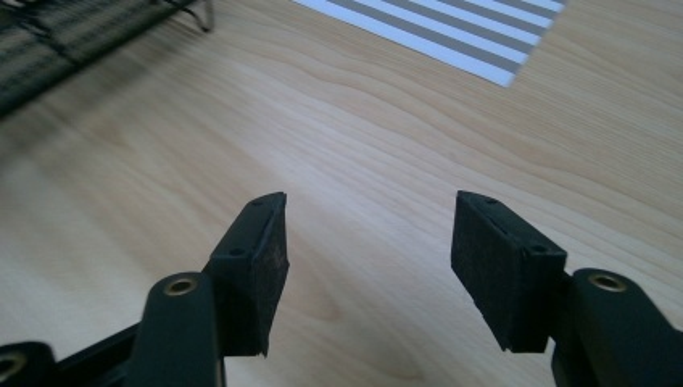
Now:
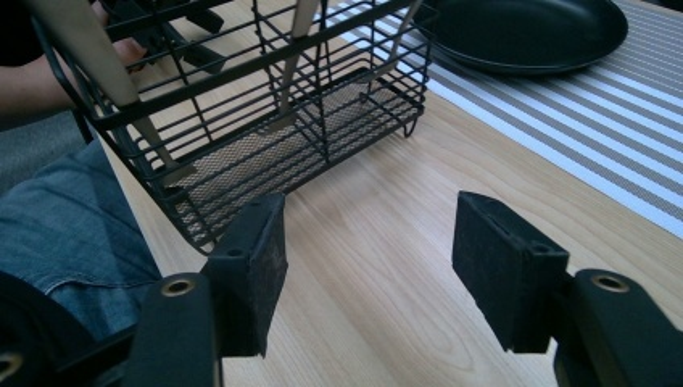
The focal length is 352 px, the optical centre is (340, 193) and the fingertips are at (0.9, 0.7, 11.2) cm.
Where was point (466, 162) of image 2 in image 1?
[277, 47]
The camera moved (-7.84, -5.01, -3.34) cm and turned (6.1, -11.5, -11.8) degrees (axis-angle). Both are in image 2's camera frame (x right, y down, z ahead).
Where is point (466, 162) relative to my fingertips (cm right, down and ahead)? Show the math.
Same point in image 1: (277, 47)
Lens distortion: small
Without the rotation = (277, 47) rotated by (-6.1, 11.5, 11.8) degrees = (375, 88)
Parallax in x = 375 − 466 = -91 px
Pixels from centre = 375 − 340 = 35 px
Depth = (focal length × move right − pixels from centre × move ahead) / parallax = (352 × (-7.84) − 35 × (-3.34)) / (-91) = (-2759.68 − (-116.9)) / (-91) = -2642.78 / (-91) = 29.0 cm
Right of the camera = (x − centre x) × depth / focal length = (466 − 340) × 29.0 / 352 = 10.4 cm
Down from the camera = (y − centre y) × depth / focal length = (162 − 193) × 29.0 / 352 = -2.6 cm
Offset = (right, down, depth) − fingertips = (10.4, -2.6, 29.0) − (0.9, 0.7, 11.2) = (9.5, -3.3, 17.8) cm
Between the fingers? no
